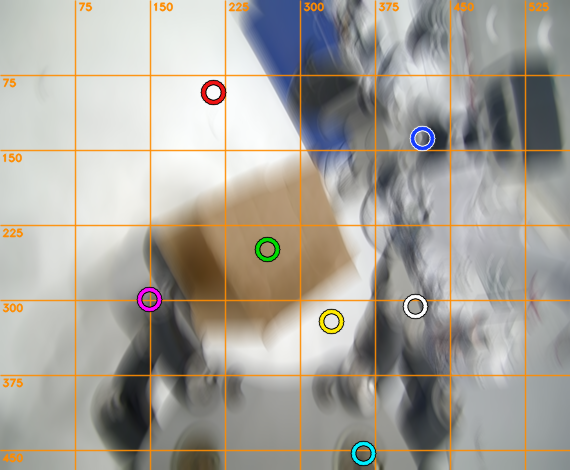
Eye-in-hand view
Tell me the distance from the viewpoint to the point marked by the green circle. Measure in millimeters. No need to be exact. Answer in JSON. {"answer_mm": 126}
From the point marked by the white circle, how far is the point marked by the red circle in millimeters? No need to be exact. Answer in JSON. {"answer_mm": 323}
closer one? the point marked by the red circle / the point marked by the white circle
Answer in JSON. {"answer": "point marked by the white circle"}
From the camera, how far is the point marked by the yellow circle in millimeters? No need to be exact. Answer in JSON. {"answer_mm": 406}
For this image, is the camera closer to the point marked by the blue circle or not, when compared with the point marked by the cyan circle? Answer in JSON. {"answer": false}
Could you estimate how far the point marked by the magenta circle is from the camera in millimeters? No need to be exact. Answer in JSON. {"answer_mm": 73}
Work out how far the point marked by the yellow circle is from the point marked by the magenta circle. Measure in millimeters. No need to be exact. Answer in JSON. {"answer_mm": 389}
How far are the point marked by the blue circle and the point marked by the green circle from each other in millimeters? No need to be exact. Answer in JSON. {"answer_mm": 186}
